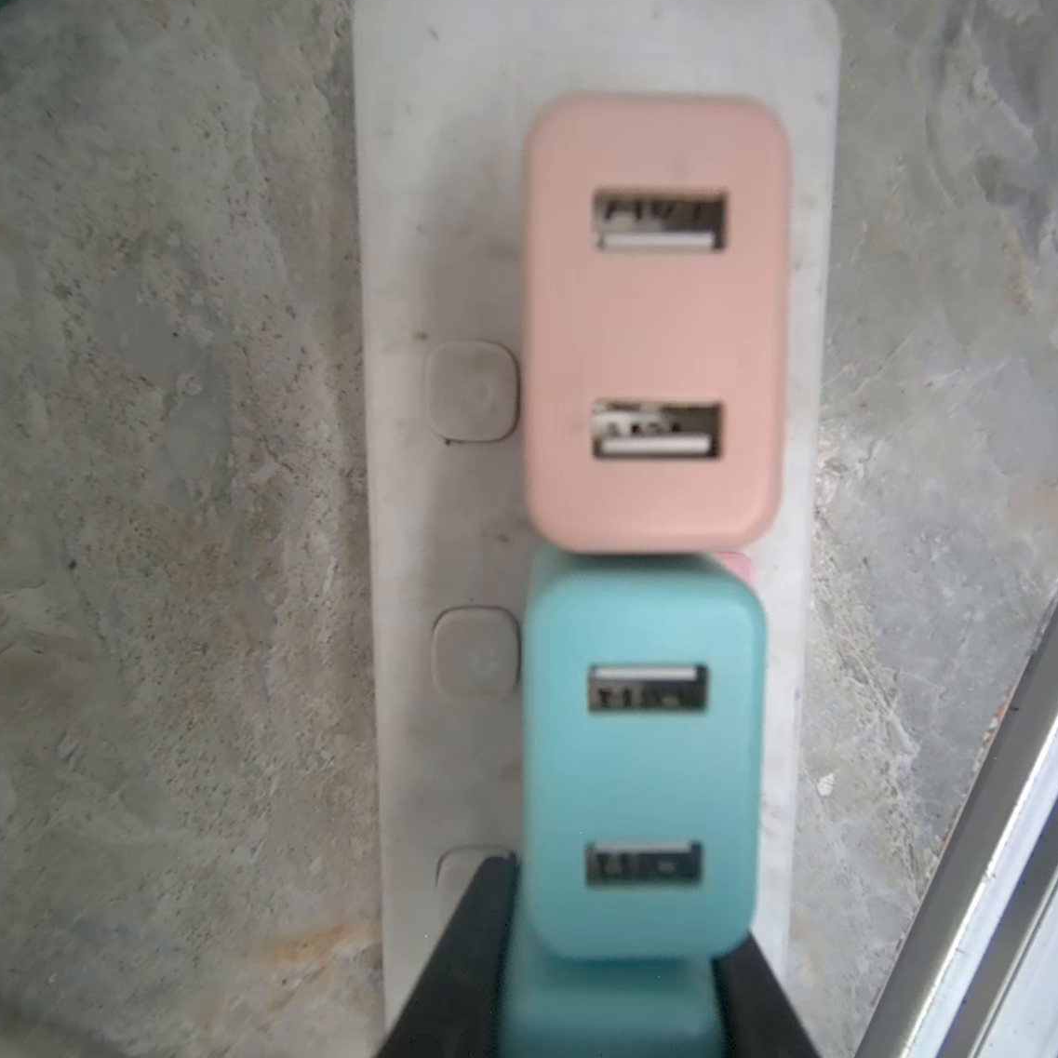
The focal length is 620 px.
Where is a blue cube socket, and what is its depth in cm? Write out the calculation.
Pixel: (645, 633)
Edge pixels: (524, 751), (761, 758)
Apparent size = √((761 − 524)² + (758 − 751)²) = 237 px
Real size ≈ 2.5 cm
Distance from the camera = focal length × real size / apparent size = 620 × 2.5 / 237 = 6.5 cm
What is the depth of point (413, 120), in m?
0.097
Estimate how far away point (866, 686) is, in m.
0.146
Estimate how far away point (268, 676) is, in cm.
13.9
